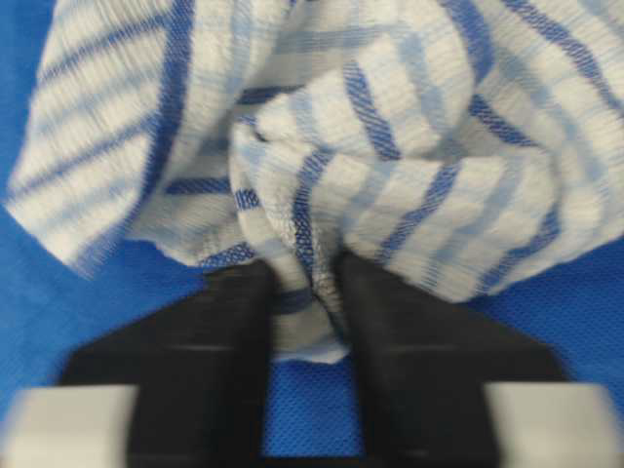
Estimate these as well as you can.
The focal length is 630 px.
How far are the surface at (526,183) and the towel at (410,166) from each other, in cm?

2.4

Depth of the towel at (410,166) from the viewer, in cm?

12.3

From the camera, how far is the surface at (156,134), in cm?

12.2

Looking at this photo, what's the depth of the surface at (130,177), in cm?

12.6

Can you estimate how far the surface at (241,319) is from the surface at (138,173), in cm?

4.0

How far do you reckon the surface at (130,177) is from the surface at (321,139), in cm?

3.9

